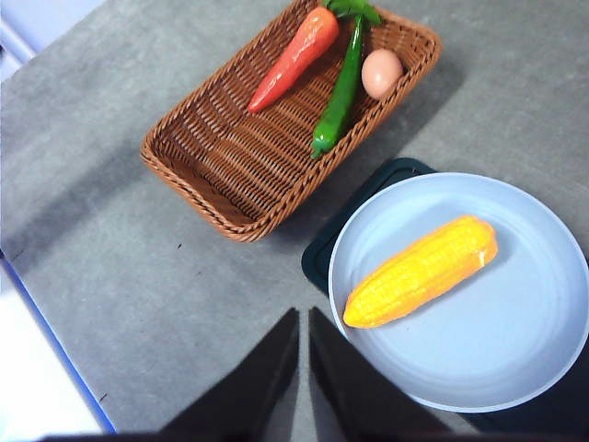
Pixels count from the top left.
[request] is pixel 496,175 closer than 22 cm to the camera
[reply] Nope
[request] Compare pixel 502,389 with pixel 140,259: which one is closer to the camera?
[reply] The nearer one is pixel 502,389.
[request] Is pixel 87,85 nearer than 50 cm to the camera or not?
[reply] Nope
[request] How far from the camera would you say pixel 215,338 is in centimeters?
[reply] Somewhere near 38.7 cm.
[request] In this photo, does pixel 159,285 lie less than 17 cm from the point the shot was taken from?
[reply] Nope
[request] depth of pixel 136,304
I need it in centimeters.
[reply] Looks like 42.3 cm.
